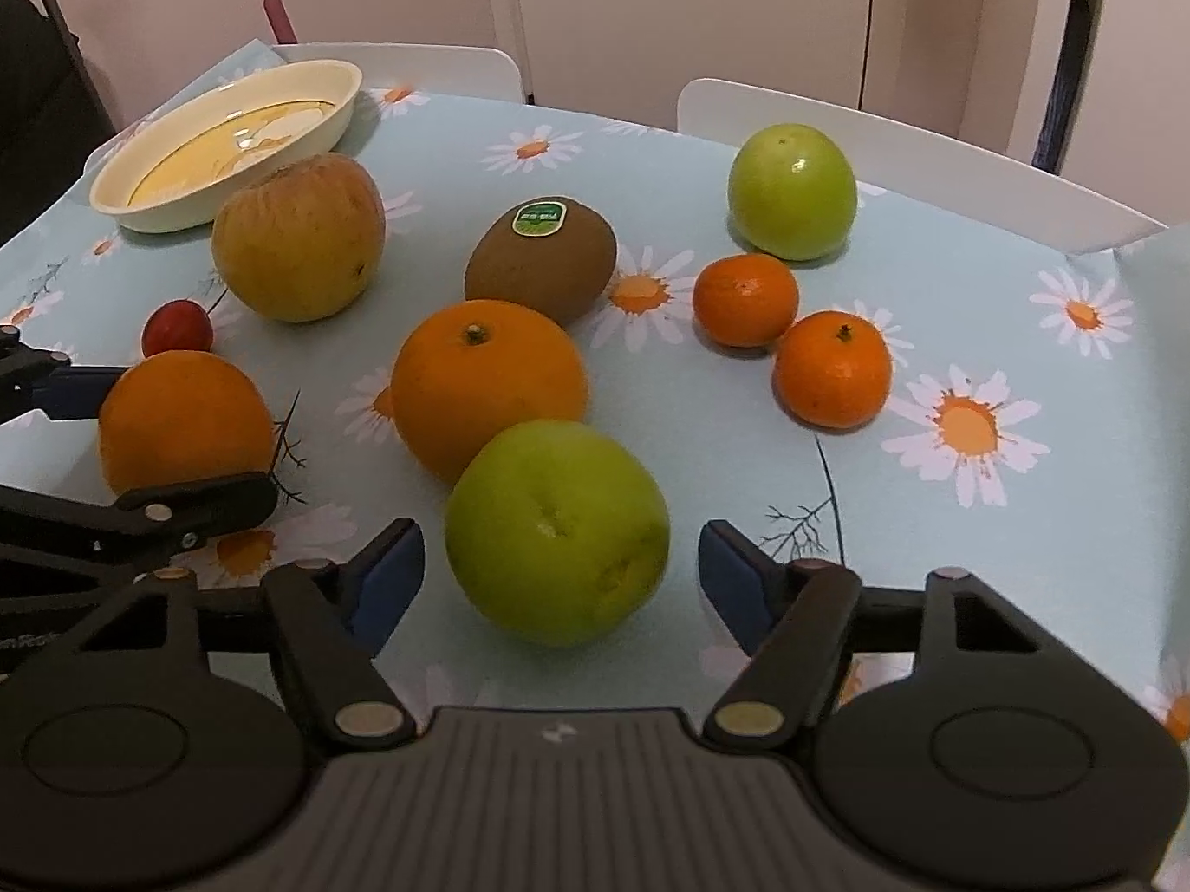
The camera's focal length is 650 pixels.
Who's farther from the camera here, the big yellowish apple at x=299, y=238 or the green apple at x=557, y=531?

big yellowish apple

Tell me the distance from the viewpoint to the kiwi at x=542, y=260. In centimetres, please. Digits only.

21.6

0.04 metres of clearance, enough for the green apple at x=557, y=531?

nope

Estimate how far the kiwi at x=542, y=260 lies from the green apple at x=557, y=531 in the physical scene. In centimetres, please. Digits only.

11.2

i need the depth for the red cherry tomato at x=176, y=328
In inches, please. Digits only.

9.2

